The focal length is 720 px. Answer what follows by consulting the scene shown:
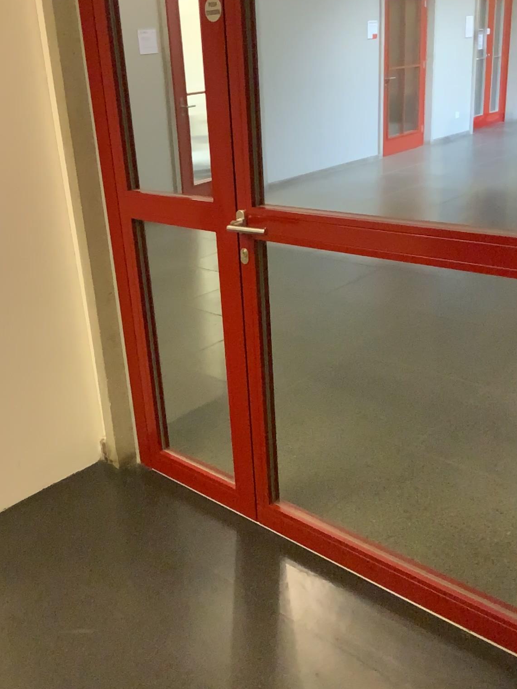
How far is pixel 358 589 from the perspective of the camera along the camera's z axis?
214cm

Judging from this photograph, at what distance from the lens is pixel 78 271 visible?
2.62 m

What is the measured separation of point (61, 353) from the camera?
2680 millimetres

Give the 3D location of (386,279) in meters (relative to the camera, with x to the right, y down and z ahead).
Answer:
(0.85, -0.44, 4.85)

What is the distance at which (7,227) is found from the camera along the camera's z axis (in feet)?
7.83

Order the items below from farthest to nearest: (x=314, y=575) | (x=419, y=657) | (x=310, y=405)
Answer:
(x=310, y=405) → (x=314, y=575) → (x=419, y=657)

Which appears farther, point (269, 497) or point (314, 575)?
point (269, 497)

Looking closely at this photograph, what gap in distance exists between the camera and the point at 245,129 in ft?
6.46

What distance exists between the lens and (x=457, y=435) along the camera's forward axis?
9.74ft

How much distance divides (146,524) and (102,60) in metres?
1.56

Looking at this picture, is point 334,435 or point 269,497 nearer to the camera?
point 269,497

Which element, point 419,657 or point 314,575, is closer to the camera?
point 419,657

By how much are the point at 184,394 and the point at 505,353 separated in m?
1.63

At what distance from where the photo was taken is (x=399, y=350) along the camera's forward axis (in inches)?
149

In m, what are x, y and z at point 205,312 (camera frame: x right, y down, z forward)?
(-0.24, -0.14, 3.22)

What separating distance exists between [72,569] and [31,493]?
492 millimetres

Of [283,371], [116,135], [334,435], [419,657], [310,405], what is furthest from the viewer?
[283,371]

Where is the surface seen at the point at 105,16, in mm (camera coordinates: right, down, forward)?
(-490, -1055, 2296)

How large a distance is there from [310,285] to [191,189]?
2.15 metres

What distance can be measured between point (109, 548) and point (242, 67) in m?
1.55

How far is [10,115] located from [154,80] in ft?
2.00

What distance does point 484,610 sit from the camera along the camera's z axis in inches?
76.7

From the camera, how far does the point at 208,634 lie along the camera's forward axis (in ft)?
6.61
